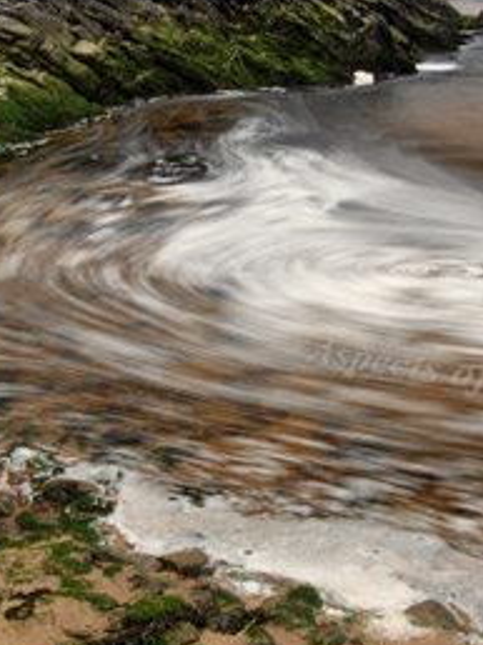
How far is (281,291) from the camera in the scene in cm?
834

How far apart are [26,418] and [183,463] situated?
1.19 m

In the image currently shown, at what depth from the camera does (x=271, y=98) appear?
19.6 meters

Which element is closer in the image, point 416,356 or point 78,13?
point 416,356

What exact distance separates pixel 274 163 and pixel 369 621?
11.3 meters

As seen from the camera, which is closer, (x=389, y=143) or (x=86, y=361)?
(x=86, y=361)

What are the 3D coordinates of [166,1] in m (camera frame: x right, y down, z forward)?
(-1.77, -7.77, 20.39)

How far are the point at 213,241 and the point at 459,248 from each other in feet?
9.60

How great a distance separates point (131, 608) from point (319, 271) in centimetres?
584

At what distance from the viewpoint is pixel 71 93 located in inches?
629

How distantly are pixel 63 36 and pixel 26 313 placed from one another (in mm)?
10842

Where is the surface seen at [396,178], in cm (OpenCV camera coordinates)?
(249, -231, 1318)

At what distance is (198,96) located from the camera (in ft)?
62.6

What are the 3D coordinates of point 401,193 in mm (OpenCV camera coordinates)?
(2402, -1929, 12294)

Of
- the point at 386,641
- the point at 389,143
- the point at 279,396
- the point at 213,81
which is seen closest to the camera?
the point at 386,641

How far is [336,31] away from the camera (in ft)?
74.8

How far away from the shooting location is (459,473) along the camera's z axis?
4.69 meters

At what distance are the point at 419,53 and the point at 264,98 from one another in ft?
26.5

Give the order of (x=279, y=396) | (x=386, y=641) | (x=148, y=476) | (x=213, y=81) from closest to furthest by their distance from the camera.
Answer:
1. (x=386, y=641)
2. (x=148, y=476)
3. (x=279, y=396)
4. (x=213, y=81)

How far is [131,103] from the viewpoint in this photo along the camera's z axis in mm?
17588

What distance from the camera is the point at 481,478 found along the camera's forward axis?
15.2 feet

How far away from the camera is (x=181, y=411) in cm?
558

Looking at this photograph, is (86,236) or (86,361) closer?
(86,361)
